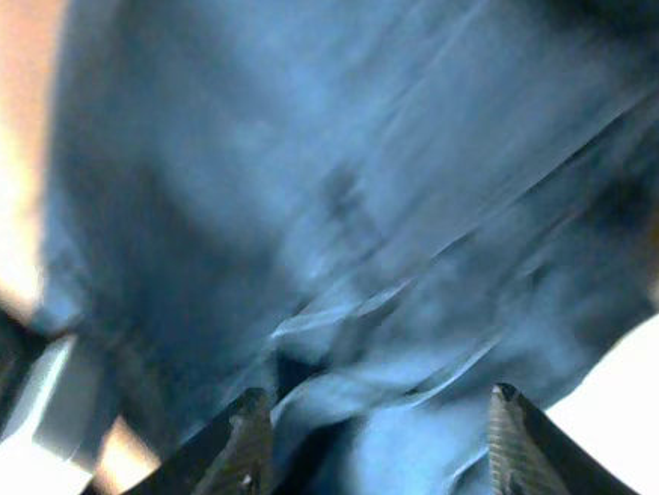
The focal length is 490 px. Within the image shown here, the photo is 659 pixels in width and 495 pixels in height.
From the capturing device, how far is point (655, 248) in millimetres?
114

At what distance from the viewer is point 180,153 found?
0.237 m

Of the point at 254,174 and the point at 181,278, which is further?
the point at 181,278

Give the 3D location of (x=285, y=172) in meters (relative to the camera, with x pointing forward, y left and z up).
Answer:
(0.195, 0.017, 0.029)

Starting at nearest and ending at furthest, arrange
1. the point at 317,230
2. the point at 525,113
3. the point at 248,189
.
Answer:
1. the point at 525,113
2. the point at 317,230
3. the point at 248,189

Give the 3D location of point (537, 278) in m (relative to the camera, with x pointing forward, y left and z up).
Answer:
(0.135, -0.060, -0.009)

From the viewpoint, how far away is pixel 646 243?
115mm

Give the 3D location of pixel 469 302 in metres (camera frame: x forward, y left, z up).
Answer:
(0.150, -0.044, -0.017)

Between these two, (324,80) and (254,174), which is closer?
(324,80)

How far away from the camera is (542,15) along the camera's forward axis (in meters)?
0.120

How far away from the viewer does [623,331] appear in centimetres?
12.2

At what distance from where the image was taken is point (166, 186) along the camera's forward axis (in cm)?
24.7

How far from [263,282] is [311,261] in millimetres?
32

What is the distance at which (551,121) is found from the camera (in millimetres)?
125

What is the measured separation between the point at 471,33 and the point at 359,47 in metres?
0.040

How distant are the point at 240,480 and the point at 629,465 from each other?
0.110 metres

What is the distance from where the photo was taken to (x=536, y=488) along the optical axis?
0.221 ft

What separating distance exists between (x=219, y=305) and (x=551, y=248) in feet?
0.515

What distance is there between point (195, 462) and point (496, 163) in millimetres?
110

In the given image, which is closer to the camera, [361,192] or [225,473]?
[225,473]

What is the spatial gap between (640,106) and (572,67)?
19 millimetres

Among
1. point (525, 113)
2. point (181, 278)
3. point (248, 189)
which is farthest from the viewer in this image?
point (181, 278)

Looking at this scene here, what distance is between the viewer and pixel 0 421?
0.142 m
